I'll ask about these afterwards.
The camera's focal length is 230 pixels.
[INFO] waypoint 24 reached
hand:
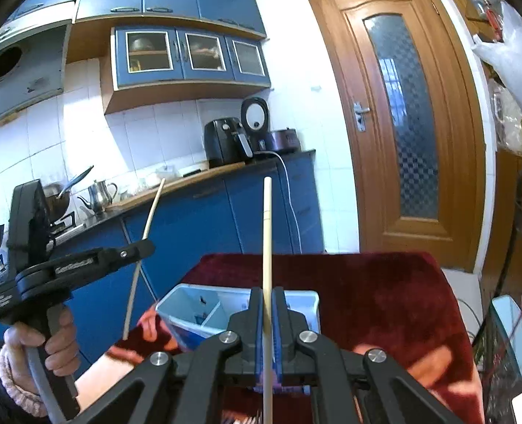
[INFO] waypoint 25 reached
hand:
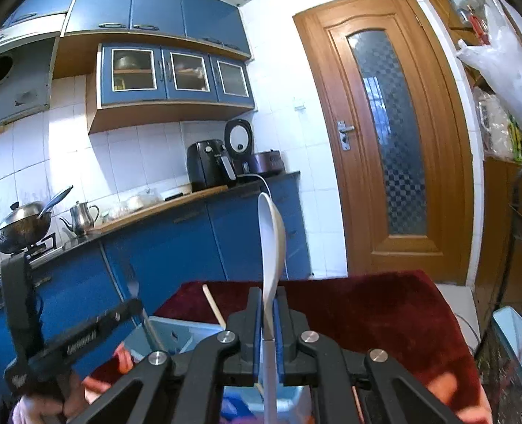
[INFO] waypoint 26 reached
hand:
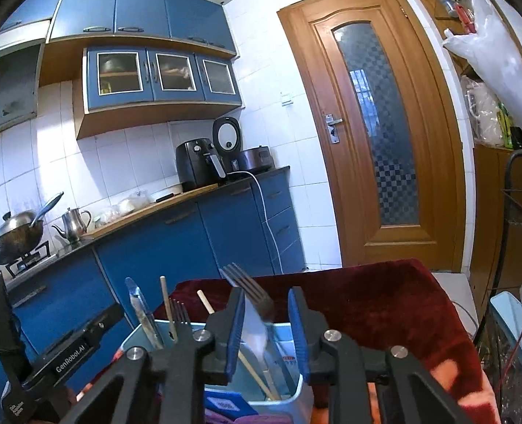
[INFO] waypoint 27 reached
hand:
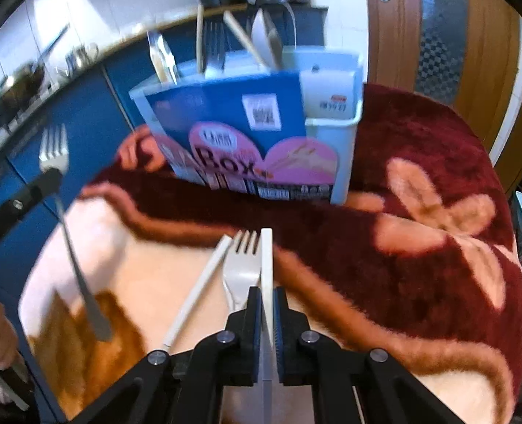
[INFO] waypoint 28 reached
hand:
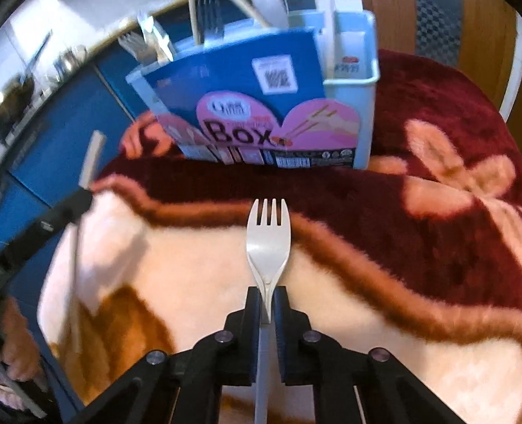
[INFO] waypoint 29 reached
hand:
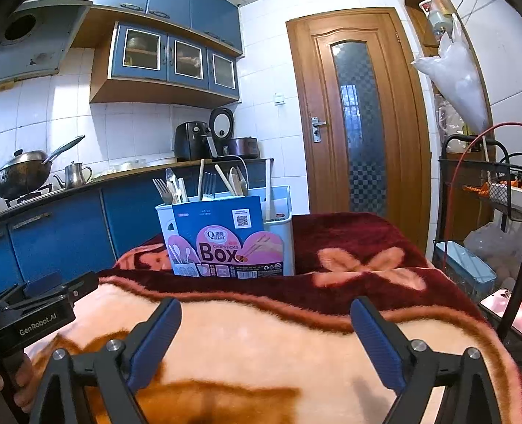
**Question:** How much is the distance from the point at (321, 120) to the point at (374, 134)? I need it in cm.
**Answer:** 36.5 centimeters

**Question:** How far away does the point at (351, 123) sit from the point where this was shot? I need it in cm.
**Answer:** 130.9 centimeters

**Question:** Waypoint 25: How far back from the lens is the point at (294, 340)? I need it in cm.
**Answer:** 7.3 centimeters

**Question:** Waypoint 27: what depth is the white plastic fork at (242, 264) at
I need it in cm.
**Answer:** 14.4 centimeters

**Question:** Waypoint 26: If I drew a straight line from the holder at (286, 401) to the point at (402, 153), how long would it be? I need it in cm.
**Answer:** 130.0 centimeters

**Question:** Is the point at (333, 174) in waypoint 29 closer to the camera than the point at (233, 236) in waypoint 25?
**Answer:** no

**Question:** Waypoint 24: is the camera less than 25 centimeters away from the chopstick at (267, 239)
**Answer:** yes

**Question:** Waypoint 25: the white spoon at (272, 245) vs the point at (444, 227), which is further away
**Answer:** the point at (444, 227)

